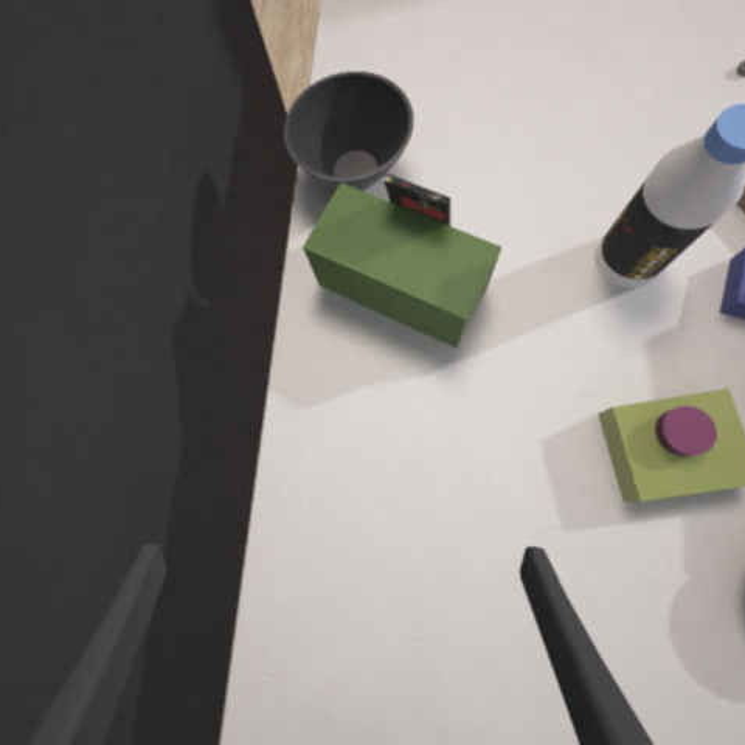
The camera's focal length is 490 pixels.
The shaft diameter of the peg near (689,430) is 1.4 in.
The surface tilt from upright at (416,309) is 0 degrees.
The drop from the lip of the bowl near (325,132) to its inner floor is 2.3 in.
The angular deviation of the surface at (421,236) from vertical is 90 degrees.
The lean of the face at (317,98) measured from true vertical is 23 degrees.
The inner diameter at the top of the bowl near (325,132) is 4.1 in.
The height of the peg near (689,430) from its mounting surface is 0.5 in.
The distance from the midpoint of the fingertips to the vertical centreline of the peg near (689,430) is 8.6 in.
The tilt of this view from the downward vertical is 15 degrees.
